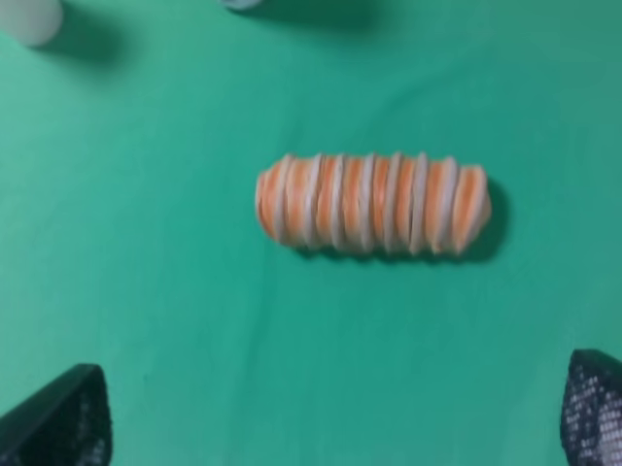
Need depth of point x=52, y=194 from the camera. -> 46.6 centimetres
Need depth of point x=475, y=76 from the camera. -> 41.7 centimetres
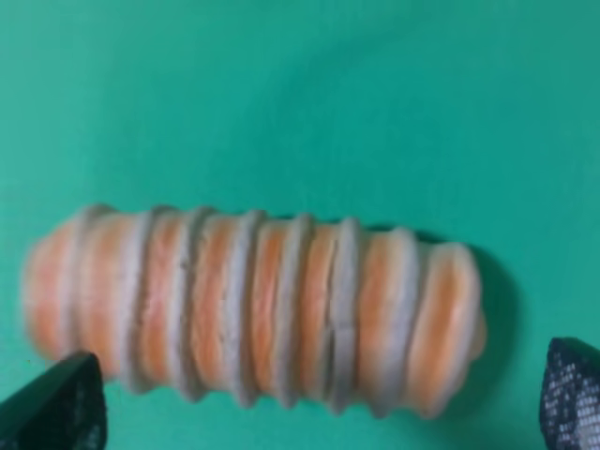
Need depth of point x=456, y=162 from the camera. -> 19.6 centimetres
Need depth of point x=190, y=343 from the camera. -> 18.2 centimetres
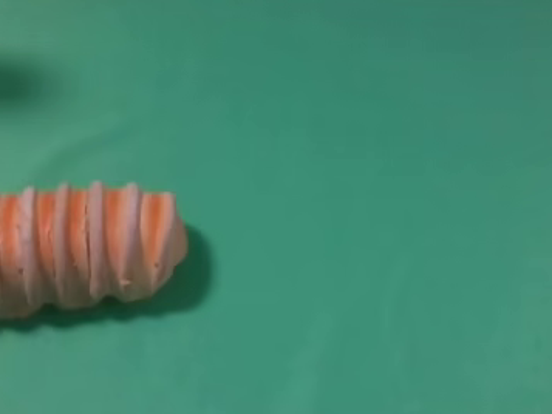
Need depth of point x=289, y=59 from the camera. -> 60.5 centimetres
Need depth of point x=262, y=105 from the camera. -> 56.9 centimetres
